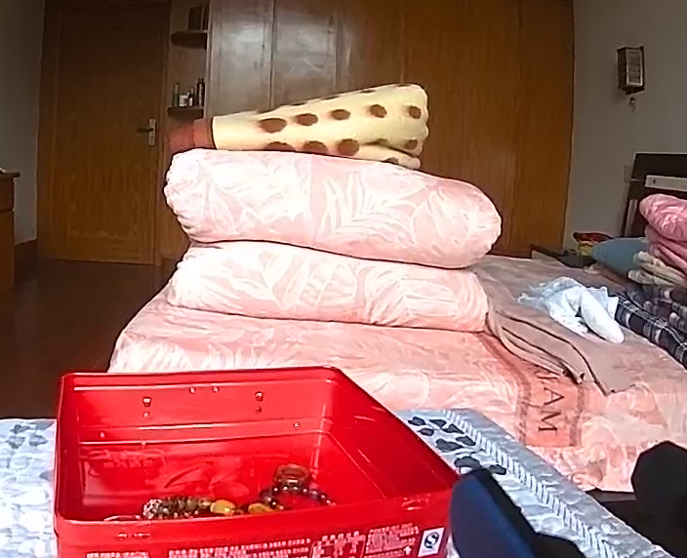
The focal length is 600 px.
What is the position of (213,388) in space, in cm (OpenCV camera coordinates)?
(-11.3, 9.6, 51.2)

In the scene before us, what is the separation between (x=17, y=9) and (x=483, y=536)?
427.0 cm

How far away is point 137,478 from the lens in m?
0.437

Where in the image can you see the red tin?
[252,499]

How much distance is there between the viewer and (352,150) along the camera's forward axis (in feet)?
3.881

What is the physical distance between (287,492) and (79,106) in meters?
4.029

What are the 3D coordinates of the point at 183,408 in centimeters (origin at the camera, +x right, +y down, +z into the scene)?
(-13.8, 11.3, 50.4)

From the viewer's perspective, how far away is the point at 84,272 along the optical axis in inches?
142.81

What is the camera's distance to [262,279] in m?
1.122

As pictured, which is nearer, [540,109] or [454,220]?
[454,220]

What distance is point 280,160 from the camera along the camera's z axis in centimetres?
113.4

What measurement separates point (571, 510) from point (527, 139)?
349.8cm

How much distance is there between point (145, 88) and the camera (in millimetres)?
3787

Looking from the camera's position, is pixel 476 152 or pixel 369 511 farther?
pixel 476 152

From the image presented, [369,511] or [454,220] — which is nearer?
[369,511]

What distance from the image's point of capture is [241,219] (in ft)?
3.631

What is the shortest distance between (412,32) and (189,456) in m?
3.461

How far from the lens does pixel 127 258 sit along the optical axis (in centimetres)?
394.7
